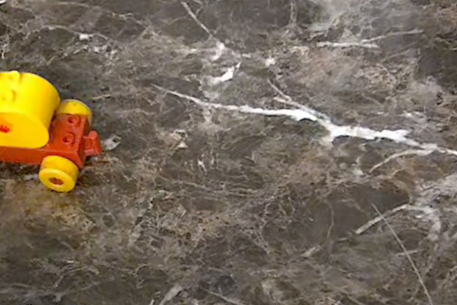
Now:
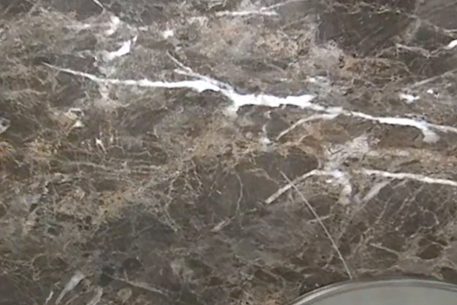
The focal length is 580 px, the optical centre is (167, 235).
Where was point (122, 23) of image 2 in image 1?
[226, 49]
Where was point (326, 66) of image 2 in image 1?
[423, 102]
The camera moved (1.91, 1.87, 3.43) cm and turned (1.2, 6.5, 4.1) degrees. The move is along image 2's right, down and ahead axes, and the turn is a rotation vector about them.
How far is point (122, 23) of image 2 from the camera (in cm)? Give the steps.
Match in image 1: (226, 49)
Lens distortion: small, but non-square pixels can throw off triangulation
Depth ≈ 44.8 cm
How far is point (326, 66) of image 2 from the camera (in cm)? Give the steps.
Match in image 1: (423, 102)
Lens distortion: small, but non-square pixels can throw off triangulation
Depth ≈ 42.2 cm
